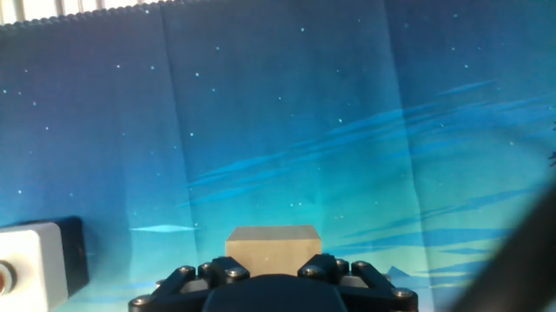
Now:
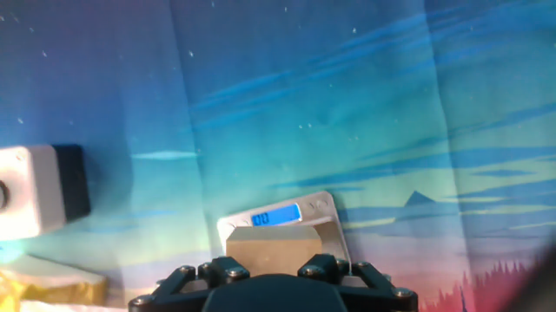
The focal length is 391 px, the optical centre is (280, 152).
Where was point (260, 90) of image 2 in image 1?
[254, 170]
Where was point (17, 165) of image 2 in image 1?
[26, 248]
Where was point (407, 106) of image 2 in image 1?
[386, 189]
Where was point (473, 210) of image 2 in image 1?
[442, 283]
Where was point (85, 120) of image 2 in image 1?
[86, 193]
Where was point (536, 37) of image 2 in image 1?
[496, 134]
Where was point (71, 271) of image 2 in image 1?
out of view
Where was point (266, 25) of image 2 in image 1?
[261, 112]
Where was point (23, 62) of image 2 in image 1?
[26, 136]
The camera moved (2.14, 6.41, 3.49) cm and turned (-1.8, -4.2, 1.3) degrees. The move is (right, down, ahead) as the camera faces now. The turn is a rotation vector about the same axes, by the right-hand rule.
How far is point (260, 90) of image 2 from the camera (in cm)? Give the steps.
Match in image 1: (254, 170)
Lens distortion: small
With the camera's turn undone = (254, 170) rotated by (1.8, 4.2, -1.3) degrees = (283, 158)
Disparity in y = 158 - 90 = 68 px
Pixels from centre = 158 - 152 = 6 px
Depth = (focal length * move down - pixels from centre * move ahead) / disparity = (391 * 6.41 - 6 * 3.49) / 68 = (2506.31 - 20.94) / 68 = 2485.37 / 68 = 36.5 cm
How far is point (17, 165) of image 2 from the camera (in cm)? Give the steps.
Match in image 1: (26, 248)
Lens distortion: small
With the camera's turn undone = (26, 248) rotated by (1.8, 4.2, -1.3) degrees = (69, 236)
Disparity in y = 236 - 165 = 71 px
Pixels from centre = 236 - 152 = 84 px
Depth = (focal length * move down - pixels from centre * move ahead) / disparity = (391 * 6.41 - 84 * 3.49) / 71 = (2506.31 - 293.16) / 71 = 2213.15 / 71 = 31.2 cm
